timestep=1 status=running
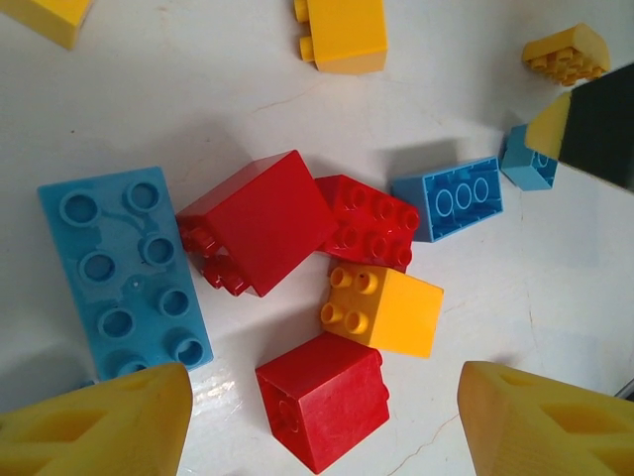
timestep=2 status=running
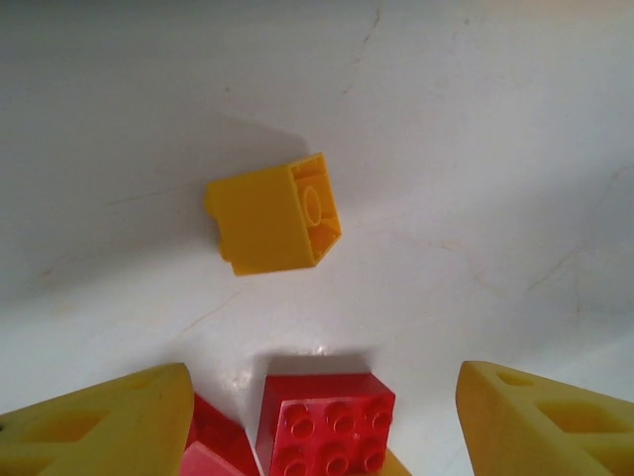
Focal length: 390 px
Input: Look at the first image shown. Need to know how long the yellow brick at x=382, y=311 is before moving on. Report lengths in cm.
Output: 4.8 cm
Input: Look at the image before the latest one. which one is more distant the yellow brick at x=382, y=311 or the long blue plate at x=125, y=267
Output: the yellow brick
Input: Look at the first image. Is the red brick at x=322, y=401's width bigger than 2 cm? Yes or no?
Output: yes
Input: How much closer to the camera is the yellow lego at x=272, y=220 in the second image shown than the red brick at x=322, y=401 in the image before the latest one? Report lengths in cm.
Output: 2.1 cm
